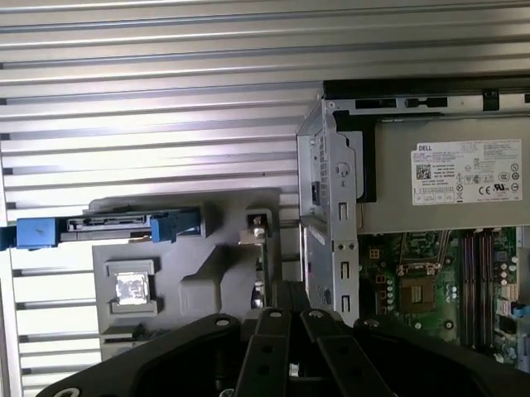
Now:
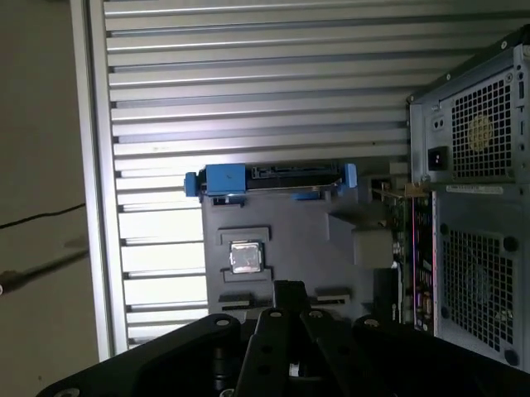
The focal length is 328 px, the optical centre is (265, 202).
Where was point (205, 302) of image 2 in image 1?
[97, 331]
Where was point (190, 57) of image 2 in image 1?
[79, 89]
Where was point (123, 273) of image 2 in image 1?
[17, 303]
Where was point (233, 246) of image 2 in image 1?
[119, 279]
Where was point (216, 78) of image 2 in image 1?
[105, 110]
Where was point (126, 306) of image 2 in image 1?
[19, 336]
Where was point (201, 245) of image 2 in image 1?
[92, 275]
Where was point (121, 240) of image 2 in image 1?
[14, 270]
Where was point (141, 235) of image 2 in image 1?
[34, 265]
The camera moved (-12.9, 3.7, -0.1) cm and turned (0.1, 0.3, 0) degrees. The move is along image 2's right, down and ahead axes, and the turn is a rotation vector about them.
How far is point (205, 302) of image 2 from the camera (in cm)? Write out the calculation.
Match in image 1: (97, 331)
Lens distortion: small
Without the rotation = (97, 331) rotated by (-0.1, -0.3, 0) degrees = (95, 332)
Shift in x = 95 - 205 = -110 px
Pixels from centre = 95 - 265 = -170 px
Depth = (focal length * move right - pixels from centre * move ahead) / shift = (328 * (-12.9) - (-170) * (-0.1)) / (-110) = (-4231.2 - 17) / (-110) = -4248.2 / (-110) = 38.6 cm
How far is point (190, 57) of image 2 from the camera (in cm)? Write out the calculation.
Match in image 1: (79, 89)
Lens distortion: small
Without the rotation = (79, 89) rotated by (-0.1, -0.3, 0) degrees = (77, 89)
Shift in x = 77 - 190 = -113 px
Pixels from centre = 77 - 265 = -188 px
Depth = (focal length * move right - pixels from centre * move ahead) / shift = (328 * (-12.9) - (-188) * (-0.1)) / (-113) = (-4231.2 - 18.8) / (-113) = -4250 / (-113) = 37.6 cm
